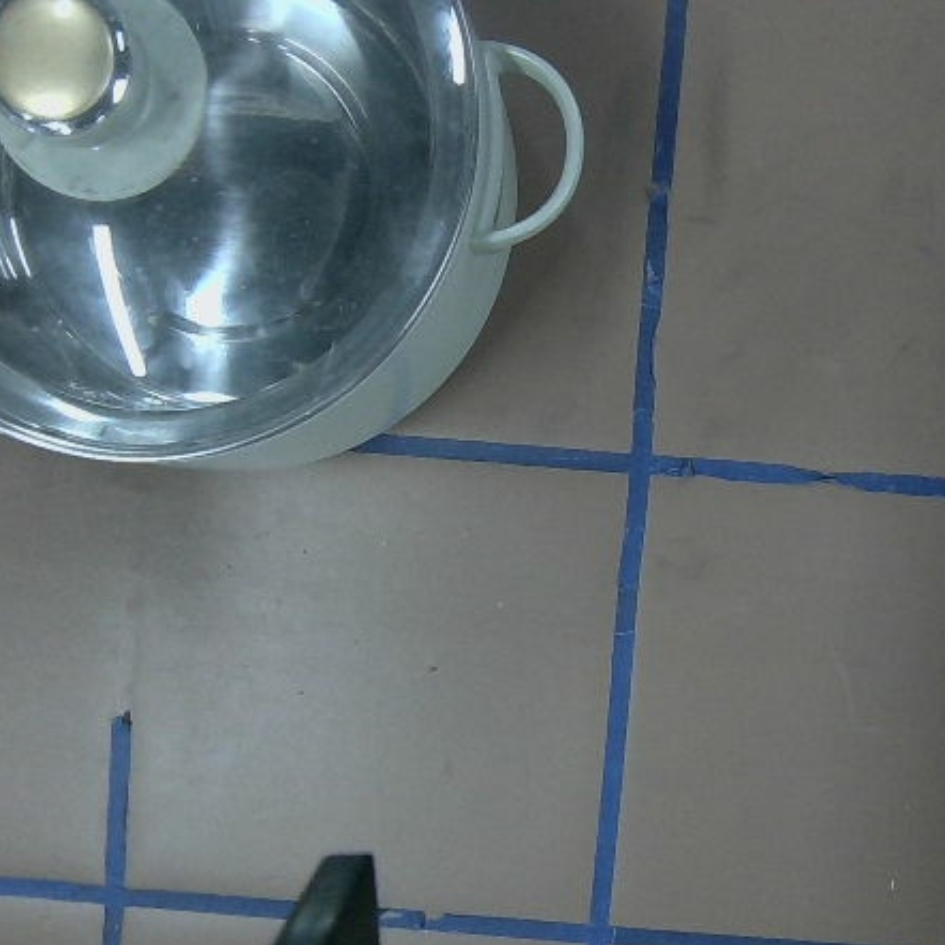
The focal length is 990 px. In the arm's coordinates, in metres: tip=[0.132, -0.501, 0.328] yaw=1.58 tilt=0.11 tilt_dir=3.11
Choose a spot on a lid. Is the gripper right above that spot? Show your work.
Lid: at (189, 206)
Spot straight below the gripper: (627, 637)
Offset right in the picture ~ -0.155 m
Offset up in the picture ~ 0.171 m
Picture right, in the arm's axes = (cos(yaw), sin(yaw)) = (cos(1.58), sin(1.58)) = (-0.009, 1.000)
Picture up, in the arm's axes = (-sin(yaw), cos(yaw)) = (-1.000, -0.009)
Move = offset right * picture right + offset up * picture up = -0.155 * (-0.009, 1.000) + 0.171 * (-1.000, -0.009) = (-0.170, -0.157) m
New position = tip + move = (0.132, -0.501) + (-0.170, -0.157) = (-0.038, -0.658) m
Length of the move = sqrt((-0.170)**2 + (-0.157)**2) = 0.231 m
Lined up (within 0.02 m)? 0.231 >= 0.02, so no
